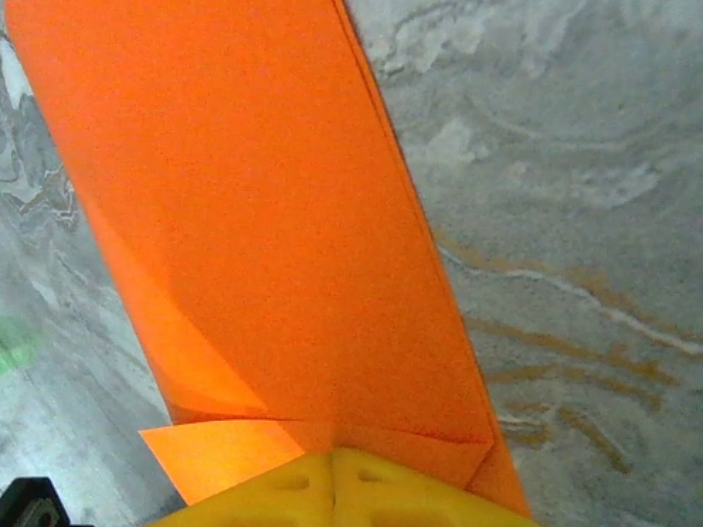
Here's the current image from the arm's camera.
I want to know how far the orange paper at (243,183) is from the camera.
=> 87 mm
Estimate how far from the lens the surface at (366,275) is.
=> 75 mm
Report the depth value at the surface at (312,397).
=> 93 mm
